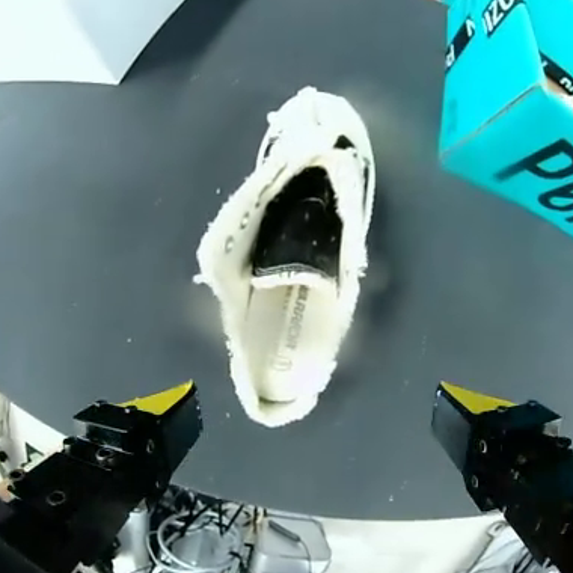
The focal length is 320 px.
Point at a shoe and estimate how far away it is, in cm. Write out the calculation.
Position in the image: (282, 258)
Edge pixels: (206, 233), (359, 277)
Size in the image = √((359 − 206)² + (277 − 233)²) = 159 px
Actual size ≈ 8.6 cm
Depth = focal length × actual size ÷ size in the image = 320 × 8.6 ÷ 159 = 17.3 cm
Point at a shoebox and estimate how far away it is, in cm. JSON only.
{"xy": [523, 41], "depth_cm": 14.9}
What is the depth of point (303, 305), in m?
0.242
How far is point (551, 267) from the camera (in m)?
0.308
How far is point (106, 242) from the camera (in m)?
0.246
